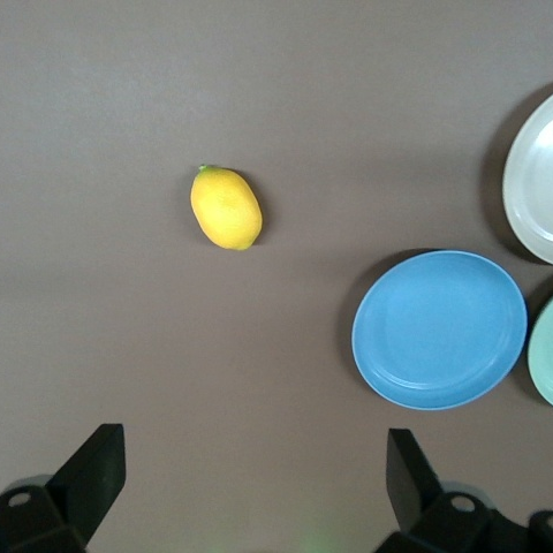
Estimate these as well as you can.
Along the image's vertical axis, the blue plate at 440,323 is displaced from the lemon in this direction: down.
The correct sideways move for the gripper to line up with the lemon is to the left.
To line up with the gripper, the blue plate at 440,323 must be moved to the left in this image.
